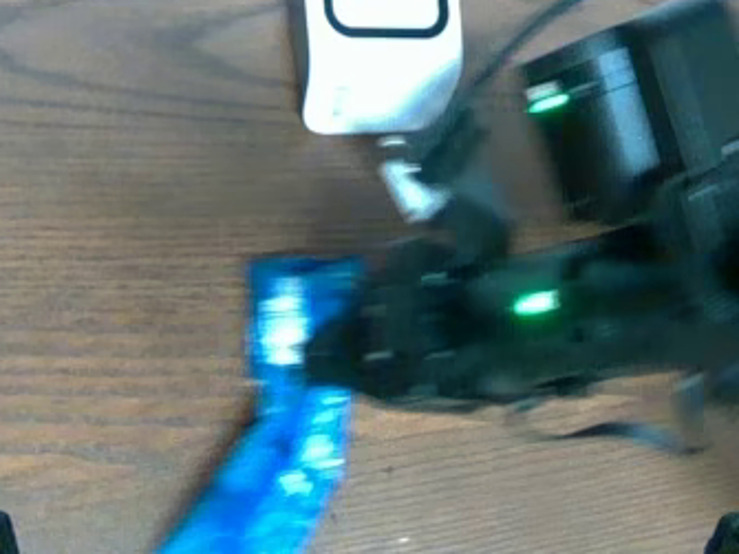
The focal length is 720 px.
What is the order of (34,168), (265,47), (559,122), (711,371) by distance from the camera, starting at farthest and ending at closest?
(265,47) → (34,168) → (559,122) → (711,371)

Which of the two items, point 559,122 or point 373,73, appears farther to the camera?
point 373,73

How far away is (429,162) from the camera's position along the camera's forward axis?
1.053ft

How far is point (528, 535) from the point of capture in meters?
0.381

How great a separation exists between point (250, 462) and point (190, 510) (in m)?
0.039

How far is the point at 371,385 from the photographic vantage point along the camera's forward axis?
28.5 centimetres

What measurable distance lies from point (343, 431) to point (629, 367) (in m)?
0.168

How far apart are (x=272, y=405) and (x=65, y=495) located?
0.106m

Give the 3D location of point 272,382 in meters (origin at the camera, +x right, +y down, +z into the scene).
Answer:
(-0.049, 0.053, 0.358)

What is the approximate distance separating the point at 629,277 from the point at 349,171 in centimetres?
22.0

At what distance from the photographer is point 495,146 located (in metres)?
0.464

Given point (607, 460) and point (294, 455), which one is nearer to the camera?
point (294, 455)

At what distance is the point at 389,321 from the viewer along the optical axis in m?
0.284

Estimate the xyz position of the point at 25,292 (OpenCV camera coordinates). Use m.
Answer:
(-0.174, 0.008, 0.359)

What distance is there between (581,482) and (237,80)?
12.10 inches

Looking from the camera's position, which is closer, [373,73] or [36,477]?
[36,477]

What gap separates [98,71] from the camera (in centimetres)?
41.2

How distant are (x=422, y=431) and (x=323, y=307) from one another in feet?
0.291

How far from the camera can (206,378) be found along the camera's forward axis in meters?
0.367

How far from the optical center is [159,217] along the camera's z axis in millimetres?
391

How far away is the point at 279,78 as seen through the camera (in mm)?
441

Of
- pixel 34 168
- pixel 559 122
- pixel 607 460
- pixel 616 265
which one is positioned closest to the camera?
pixel 559 122

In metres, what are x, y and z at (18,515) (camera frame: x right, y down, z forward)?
(-0.162, 0.110, 0.323)
